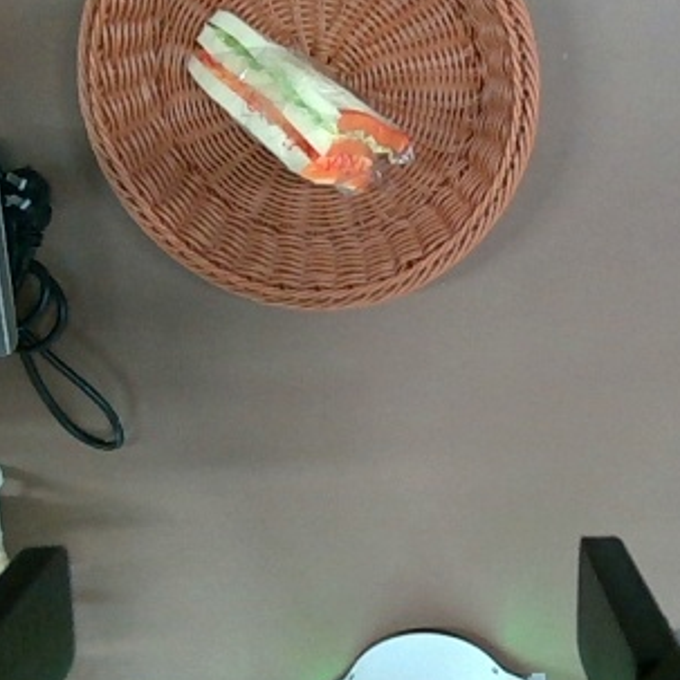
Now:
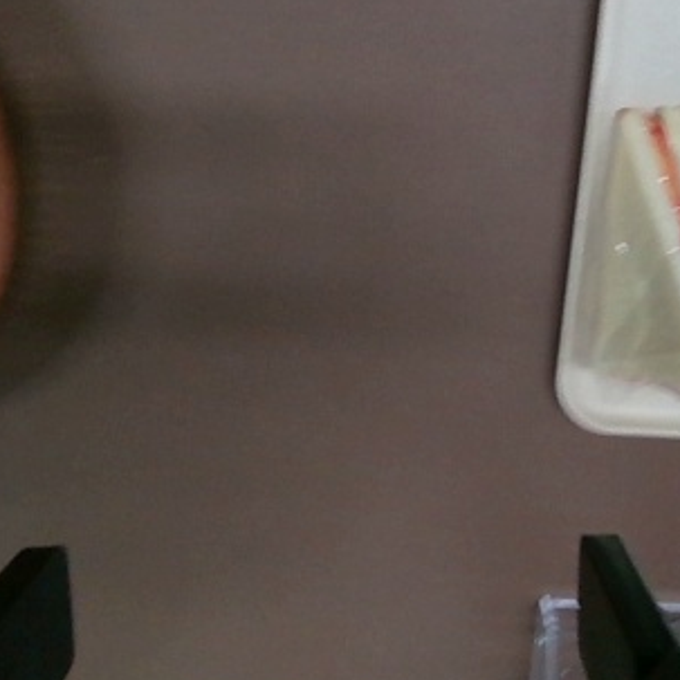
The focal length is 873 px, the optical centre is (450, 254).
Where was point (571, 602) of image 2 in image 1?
out of view
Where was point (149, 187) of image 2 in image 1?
[607, 72]
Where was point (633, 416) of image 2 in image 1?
out of view
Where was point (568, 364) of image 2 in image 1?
out of view
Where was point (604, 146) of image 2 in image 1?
out of view
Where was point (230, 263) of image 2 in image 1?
[669, 124]
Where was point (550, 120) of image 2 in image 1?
out of view
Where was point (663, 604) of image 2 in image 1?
out of view
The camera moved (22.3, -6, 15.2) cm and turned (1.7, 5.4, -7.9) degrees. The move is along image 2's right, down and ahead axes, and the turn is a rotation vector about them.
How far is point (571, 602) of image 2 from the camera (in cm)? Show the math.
Match in image 1: out of view, so can't triangulate
Estimated depth ≈ 53.1 cm
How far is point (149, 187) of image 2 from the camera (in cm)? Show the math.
Match in image 1: (607, 72)
Lens distortion: small
Corrected for the turn = (607, 72) rotated by (-1.7, -5.4, 7.9) degrees = (544, 118)
Disparity in x = 544 - 149 = 395 px
Pixels from centre = 544 - 450 = 94 px
Depth = (focal length · move right - pixels from centre · move ahead) / disparity = (873 · 22.3 - 94 · 15.2) / 395 = (19467.9 - 1428.8) / 395 = 18039.1 / 395 = 45.7 cm
